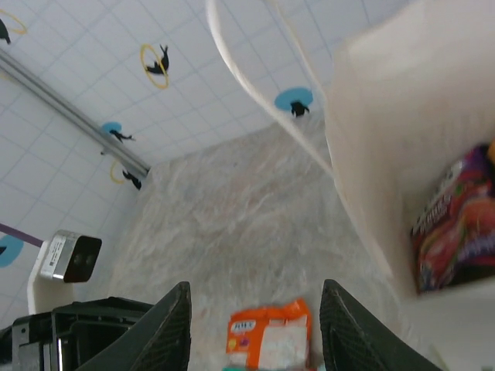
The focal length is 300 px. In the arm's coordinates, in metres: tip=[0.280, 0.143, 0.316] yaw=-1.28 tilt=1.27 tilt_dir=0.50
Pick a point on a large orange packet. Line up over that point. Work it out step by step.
Large orange packet: at (268, 338)
Where the gripper would land: below the image
Gap right in the image ~ -0.162 m
Gap up in the image ~ 0.081 m
Image right, in the arm's axes = (cos(yaw), sin(yaw)) = (cos(-1.28), sin(-1.28)) = (0.287, -0.958)
Image up, in the arm's axes = (-sin(yaw), cos(yaw)) = (0.958, 0.287)
Move = gap right * image right + gap up * image up = -0.162 * (0.287, -0.958) + 0.081 * (0.958, 0.287) = (0.031, 0.178) m
Target = tip + move = (0.280, 0.143) + (0.031, 0.178) = (0.311, 0.321) m
Length of the move = sqrt(0.031**2 + 0.178**2) = 0.181 m
Already lined up (within 0.02 m)? 0.181 >= 0.02, so no
